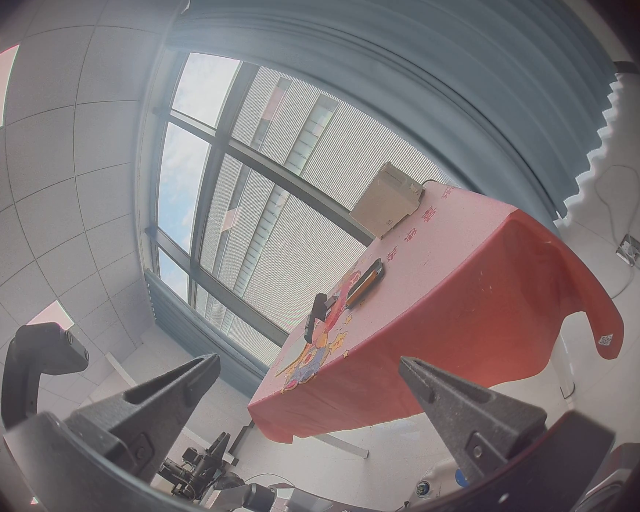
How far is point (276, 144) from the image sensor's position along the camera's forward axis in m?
1.038

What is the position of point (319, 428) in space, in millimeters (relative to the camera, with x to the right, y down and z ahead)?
(6, 665, 575)

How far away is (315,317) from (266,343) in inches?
64.81

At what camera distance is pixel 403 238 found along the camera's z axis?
485 mm

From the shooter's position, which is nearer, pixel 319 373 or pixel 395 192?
pixel 319 373

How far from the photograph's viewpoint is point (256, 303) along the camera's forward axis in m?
1.767

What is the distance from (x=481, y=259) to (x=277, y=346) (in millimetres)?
2101

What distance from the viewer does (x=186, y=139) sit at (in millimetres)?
1265

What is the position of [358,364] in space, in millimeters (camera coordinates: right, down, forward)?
(76, 208, 335)

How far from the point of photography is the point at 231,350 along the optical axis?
2.083 metres

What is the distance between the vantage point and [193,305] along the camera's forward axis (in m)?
2.238

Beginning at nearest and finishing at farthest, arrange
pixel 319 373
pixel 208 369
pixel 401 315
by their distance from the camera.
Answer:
pixel 208 369 → pixel 401 315 → pixel 319 373

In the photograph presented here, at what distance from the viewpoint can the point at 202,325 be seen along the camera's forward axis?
209.1 cm

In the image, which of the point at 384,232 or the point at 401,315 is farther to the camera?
the point at 384,232

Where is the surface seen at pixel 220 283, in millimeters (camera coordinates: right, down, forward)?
(-1029, 284, 1825)

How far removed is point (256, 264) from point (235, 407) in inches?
127.74

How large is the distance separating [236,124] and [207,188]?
542mm

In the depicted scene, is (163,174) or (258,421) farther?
(163,174)

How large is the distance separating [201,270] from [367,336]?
6.786 ft

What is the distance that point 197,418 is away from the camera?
2330 millimetres

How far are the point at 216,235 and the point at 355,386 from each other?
1.589 metres

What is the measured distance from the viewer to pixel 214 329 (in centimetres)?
214.3

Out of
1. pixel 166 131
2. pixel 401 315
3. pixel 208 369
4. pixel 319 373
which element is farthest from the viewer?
pixel 166 131
